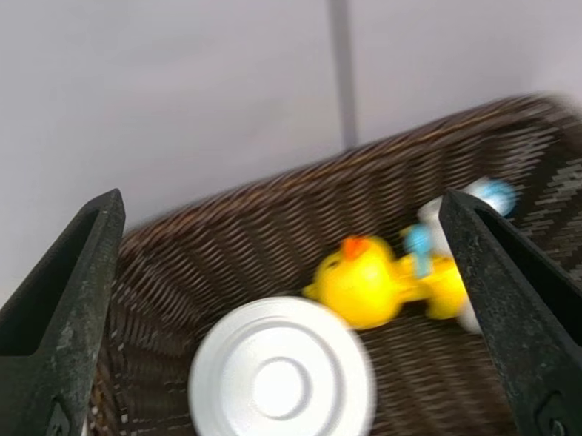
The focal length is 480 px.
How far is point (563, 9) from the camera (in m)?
0.23
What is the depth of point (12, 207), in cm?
25.7
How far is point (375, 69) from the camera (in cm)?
23.2
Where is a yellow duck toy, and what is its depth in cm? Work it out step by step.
Position in the image: (366, 283)
Opposite edges: (317, 268), (461, 311)
Span in the image = √((461 - 317)² + (311 - 268)²) = 150 px
Physical span ≈ 8.9 cm
Distance from the camera = focal length × physical span / span in the image = 480 × 8.9 / 150 = 28.5 cm
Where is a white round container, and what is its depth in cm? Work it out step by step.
Position in the image: (281, 392)
Opposite edges: (189, 387), (374, 387)
Span in the image = 374 - 189 = 185 px
Physical span ≈ 10.8 cm
Distance from the camera = focal length × physical span / span in the image = 480 × 10.8 / 185 = 28.0 cm
